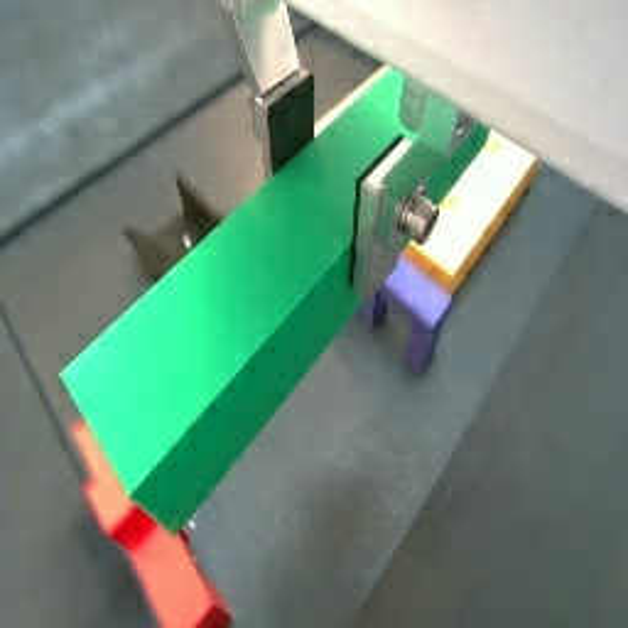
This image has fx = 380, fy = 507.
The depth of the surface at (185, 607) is 25.0 centimetres.
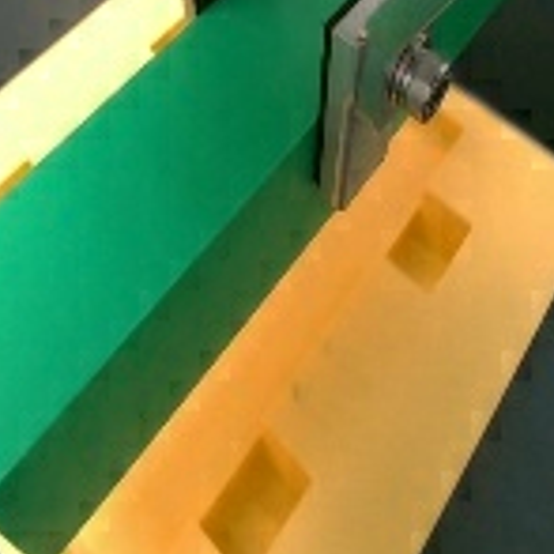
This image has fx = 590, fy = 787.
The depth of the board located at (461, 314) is 22.1 centimetres.
